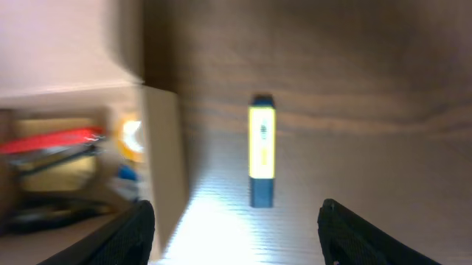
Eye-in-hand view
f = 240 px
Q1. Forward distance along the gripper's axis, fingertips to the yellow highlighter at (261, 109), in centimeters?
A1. 16.4

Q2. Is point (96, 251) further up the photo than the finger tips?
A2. no

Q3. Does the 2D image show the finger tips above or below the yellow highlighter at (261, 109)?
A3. below

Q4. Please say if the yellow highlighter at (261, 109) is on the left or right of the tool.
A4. right

